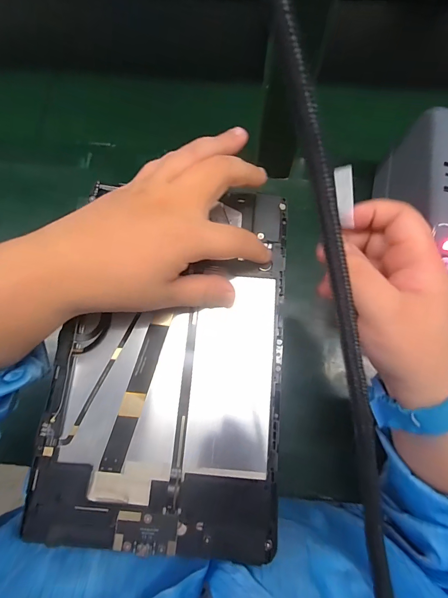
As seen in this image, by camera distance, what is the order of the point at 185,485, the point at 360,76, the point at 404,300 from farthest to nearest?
the point at 360,76, the point at 185,485, the point at 404,300

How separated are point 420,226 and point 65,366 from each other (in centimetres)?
23.4

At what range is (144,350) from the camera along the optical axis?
0.221m

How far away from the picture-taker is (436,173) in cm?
25.7

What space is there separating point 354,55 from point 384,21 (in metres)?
0.122

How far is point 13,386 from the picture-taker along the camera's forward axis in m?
0.193

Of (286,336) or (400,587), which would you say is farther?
(286,336)

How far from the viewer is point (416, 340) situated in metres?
0.176

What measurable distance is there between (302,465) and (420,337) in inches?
9.46

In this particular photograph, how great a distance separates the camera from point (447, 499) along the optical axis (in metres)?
0.206

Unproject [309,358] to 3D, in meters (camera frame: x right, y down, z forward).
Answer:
(0.101, 0.070, 0.388)

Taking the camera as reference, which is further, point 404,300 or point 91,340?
point 91,340

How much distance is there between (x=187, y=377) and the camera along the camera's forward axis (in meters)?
0.216

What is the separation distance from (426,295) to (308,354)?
22.3 cm

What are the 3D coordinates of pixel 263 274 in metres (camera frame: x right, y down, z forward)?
(0.028, -0.017, 0.231)

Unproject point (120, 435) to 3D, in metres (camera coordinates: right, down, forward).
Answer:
(-0.065, 0.085, 0.207)

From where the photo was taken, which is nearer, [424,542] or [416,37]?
[424,542]

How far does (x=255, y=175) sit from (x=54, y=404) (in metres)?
0.195

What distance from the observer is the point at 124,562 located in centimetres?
19.5

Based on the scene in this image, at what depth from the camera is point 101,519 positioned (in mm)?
192

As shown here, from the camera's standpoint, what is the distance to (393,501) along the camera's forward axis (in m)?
0.269

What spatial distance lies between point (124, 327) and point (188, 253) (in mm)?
74

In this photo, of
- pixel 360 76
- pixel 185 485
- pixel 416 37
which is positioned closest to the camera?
pixel 185 485
